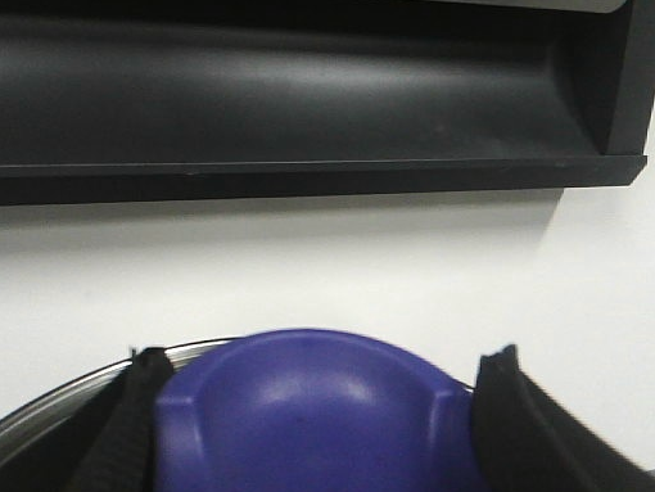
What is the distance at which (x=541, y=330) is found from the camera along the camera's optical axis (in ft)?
1.80

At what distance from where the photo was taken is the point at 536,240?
52.5cm

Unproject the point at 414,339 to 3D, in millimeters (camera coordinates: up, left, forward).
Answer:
(-74, -69, 509)

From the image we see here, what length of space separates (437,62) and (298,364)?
353 millimetres

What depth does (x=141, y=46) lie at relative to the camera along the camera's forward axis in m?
0.36

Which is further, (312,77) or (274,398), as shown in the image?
(312,77)

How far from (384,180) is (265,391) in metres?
0.29

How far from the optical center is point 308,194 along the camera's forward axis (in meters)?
0.38

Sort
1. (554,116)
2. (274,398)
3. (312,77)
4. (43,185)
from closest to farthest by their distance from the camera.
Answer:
(274,398) → (43,185) → (312,77) → (554,116)

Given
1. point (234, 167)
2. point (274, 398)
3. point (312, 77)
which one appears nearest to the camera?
point (274, 398)

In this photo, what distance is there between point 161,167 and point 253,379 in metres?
0.25

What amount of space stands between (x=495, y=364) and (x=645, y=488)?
0.111 feet

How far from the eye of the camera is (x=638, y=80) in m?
0.43

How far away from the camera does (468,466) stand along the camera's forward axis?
108mm

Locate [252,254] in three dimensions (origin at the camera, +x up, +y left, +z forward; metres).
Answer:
(-0.006, 0.053, 0.447)

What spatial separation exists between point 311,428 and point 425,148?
31.7 cm

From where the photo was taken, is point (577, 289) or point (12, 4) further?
point (577, 289)

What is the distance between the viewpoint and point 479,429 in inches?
4.19

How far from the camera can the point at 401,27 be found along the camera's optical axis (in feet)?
1.37

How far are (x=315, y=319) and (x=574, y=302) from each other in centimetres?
23.6

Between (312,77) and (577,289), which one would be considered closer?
(312,77)

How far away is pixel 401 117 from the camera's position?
40.9 cm

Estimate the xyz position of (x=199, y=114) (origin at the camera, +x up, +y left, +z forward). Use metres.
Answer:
(0.076, 0.074, 0.366)
